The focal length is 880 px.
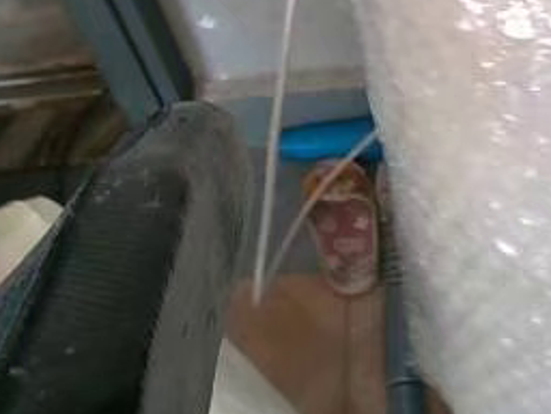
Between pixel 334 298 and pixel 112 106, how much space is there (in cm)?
36.2

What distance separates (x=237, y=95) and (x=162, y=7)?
0.133 metres

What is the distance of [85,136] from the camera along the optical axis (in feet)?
3.462

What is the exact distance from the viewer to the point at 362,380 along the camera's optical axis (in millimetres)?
902

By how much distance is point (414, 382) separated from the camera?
878 mm

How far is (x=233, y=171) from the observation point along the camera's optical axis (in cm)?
9.9

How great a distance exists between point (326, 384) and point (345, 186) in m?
0.216

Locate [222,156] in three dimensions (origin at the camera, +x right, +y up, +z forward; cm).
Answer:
(-0.5, 0.6, 9.4)

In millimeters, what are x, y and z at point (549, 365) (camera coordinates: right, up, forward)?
(92, -53, 290)

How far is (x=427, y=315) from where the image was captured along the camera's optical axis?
1.104 ft

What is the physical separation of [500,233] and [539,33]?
0.078 m

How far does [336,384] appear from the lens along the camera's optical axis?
2.974ft

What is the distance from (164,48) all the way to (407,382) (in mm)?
431

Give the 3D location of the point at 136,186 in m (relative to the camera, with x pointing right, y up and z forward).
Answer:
(-0.012, 0.002, 0.076)

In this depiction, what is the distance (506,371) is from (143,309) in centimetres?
26.8

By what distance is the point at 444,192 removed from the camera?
0.870 feet

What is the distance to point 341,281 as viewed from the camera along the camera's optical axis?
94.4 cm

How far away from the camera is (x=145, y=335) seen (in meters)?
0.065
